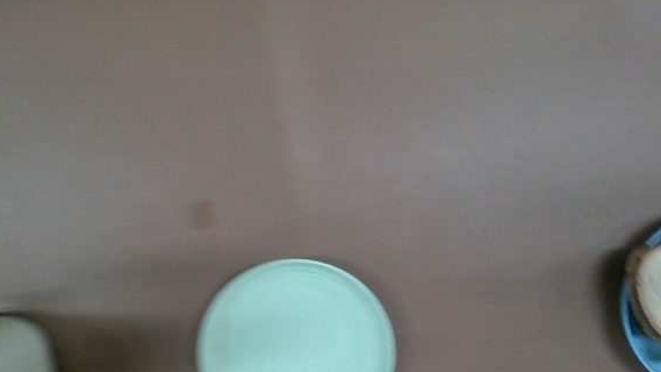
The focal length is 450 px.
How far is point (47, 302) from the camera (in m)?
0.483
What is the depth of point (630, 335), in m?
0.464
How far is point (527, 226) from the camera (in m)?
0.475
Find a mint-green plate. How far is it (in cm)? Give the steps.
Pixel: (296, 345)
Edge pixels: (196, 353), (395, 353)
Size in the image = 395 - 196 = 199 px
Physical size: about 20.5 cm
Depth = focal length * physical size / size in the image = 450 * 20.5 / 199 = 46.4 cm
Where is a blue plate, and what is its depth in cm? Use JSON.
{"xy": [642, 342], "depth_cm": 46.8}
